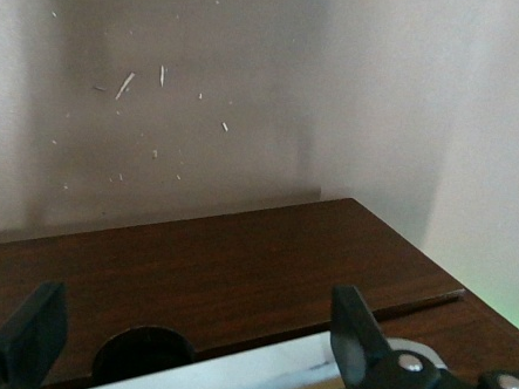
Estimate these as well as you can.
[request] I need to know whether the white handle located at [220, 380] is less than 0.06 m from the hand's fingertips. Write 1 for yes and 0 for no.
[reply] 1
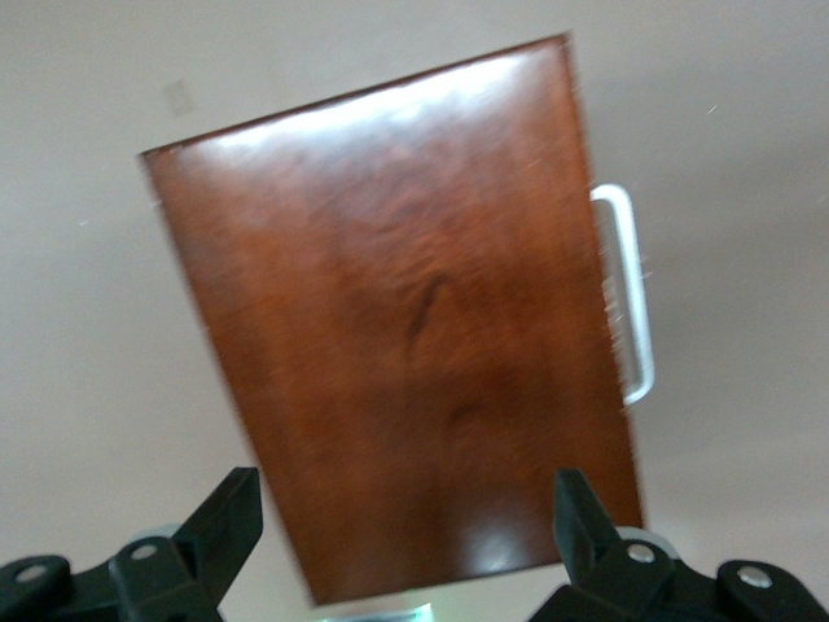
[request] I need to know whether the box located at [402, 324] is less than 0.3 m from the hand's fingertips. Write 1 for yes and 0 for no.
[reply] 1
